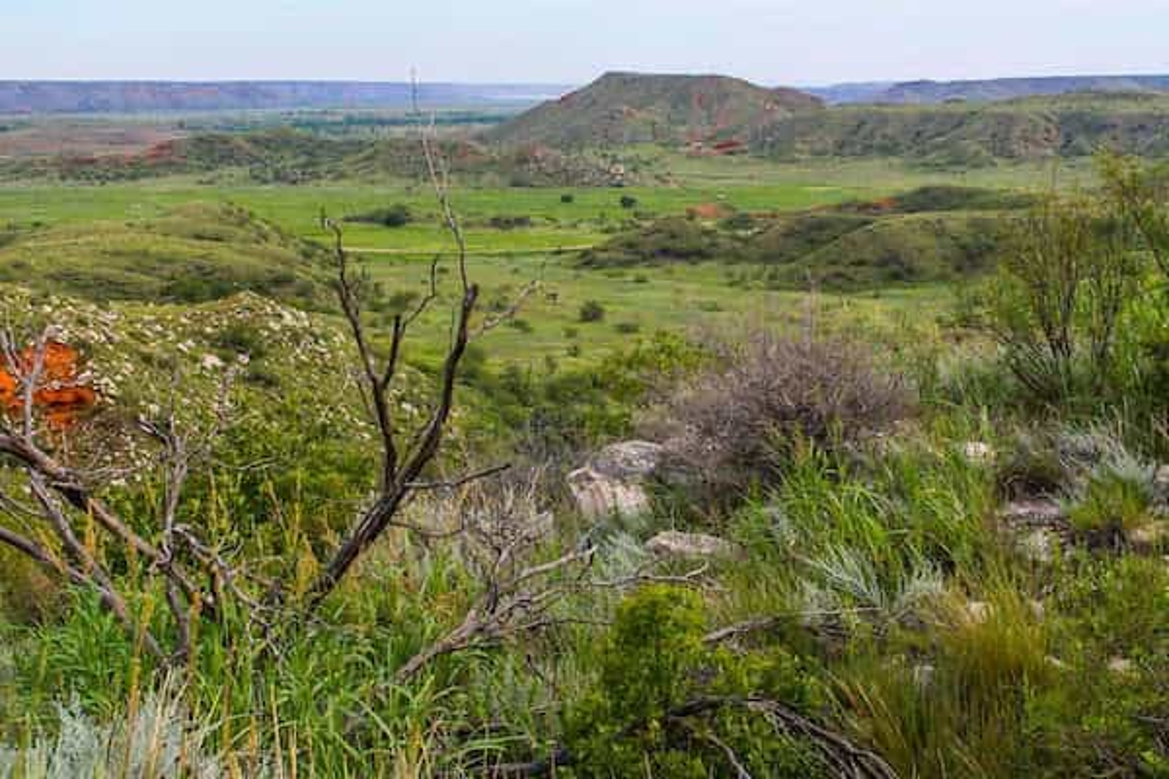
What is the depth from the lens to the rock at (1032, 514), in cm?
447.7
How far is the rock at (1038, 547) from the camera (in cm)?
401.6
